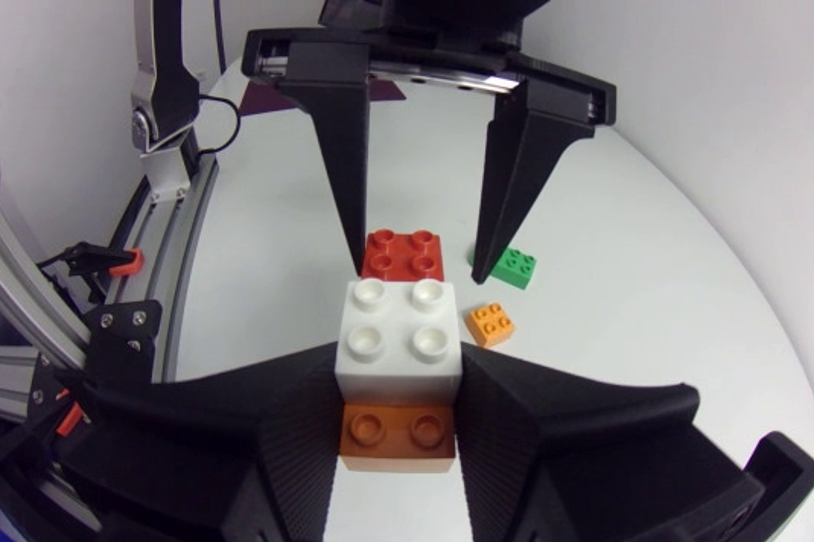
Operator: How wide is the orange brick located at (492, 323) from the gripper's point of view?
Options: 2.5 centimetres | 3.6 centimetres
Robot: 3.6 centimetres
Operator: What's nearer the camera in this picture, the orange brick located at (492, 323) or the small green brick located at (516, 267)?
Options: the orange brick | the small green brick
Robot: the orange brick
